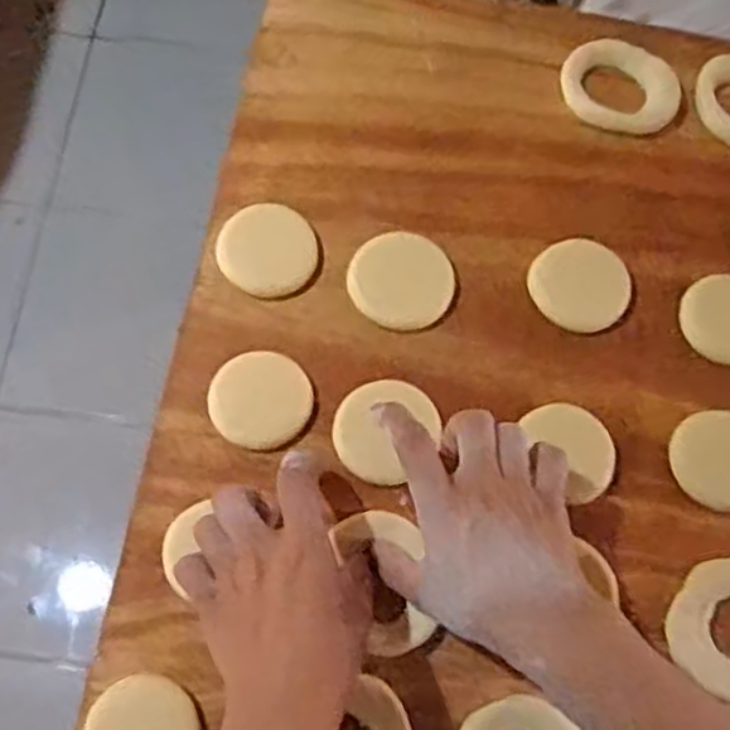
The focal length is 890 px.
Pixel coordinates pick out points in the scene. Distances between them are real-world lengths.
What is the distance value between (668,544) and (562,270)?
0.632 ft

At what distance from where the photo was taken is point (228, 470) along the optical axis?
0.562m

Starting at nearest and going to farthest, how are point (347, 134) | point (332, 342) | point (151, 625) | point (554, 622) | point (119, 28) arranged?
point (554, 622) < point (151, 625) < point (332, 342) < point (347, 134) < point (119, 28)

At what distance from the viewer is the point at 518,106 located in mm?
677

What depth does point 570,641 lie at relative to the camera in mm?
443

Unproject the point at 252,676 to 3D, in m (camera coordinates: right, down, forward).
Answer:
(-0.056, 0.155, 0.438)

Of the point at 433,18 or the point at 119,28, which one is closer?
the point at 433,18

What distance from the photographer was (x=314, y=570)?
46.1 centimetres

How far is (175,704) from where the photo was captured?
0.504m

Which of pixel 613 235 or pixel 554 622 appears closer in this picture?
pixel 554 622

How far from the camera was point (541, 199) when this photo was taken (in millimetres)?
657

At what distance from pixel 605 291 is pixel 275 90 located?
28.1cm

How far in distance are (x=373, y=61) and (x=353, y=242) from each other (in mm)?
153

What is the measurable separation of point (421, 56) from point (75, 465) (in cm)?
113.3

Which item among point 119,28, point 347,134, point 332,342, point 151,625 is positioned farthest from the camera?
point 119,28

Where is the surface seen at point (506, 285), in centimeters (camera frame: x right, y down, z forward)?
(9.6, -5.4, 62.0)

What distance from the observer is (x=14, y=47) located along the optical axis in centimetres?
176.4

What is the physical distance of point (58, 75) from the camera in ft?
5.967

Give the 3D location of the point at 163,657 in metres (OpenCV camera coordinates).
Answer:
(-0.120, 0.174, 0.522)

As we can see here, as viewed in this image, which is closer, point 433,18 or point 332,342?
point 332,342

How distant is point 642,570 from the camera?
1.815 feet

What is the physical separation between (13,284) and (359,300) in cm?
118.7

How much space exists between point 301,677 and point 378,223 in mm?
331
